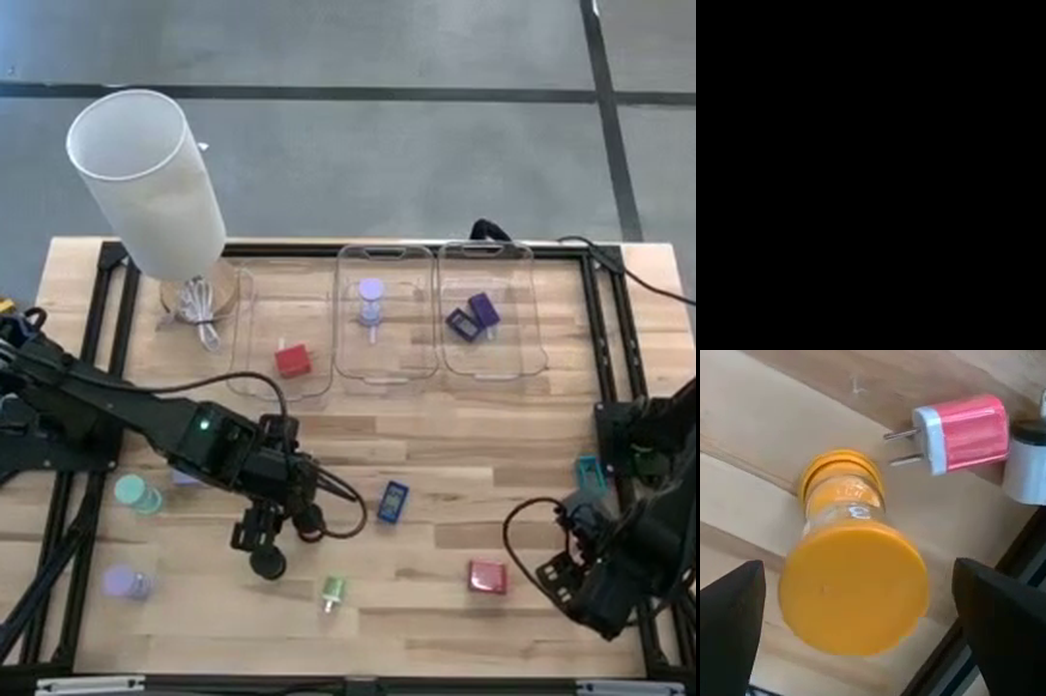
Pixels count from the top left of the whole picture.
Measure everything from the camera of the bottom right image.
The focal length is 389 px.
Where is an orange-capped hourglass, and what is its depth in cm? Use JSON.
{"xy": [852, 576], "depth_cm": 10.3}
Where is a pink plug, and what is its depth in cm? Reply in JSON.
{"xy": [962, 434], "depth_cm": 16.4}
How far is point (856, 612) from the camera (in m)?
0.108
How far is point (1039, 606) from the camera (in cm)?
7.5
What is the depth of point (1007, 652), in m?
0.081
